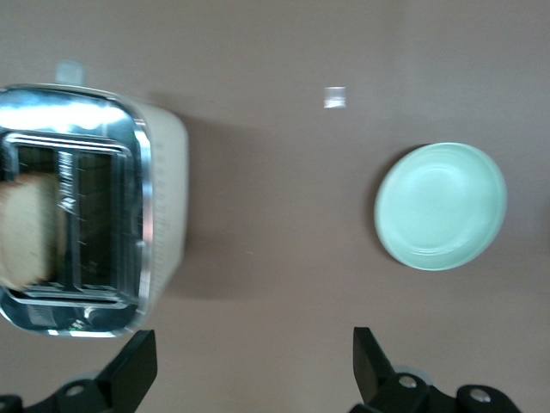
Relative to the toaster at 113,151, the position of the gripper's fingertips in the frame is lower.
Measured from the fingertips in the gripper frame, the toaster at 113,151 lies 14.0cm to the left, 10.4cm up and 14.9cm forward.
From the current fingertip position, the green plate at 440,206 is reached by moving 26.5cm to the right, 3.6cm up and 36.1cm forward.
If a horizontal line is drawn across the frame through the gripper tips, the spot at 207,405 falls below it.
